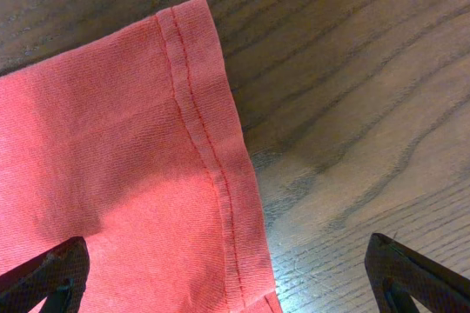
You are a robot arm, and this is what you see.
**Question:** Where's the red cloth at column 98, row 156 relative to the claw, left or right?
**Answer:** left

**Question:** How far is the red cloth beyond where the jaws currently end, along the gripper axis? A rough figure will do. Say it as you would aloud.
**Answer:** three centimetres

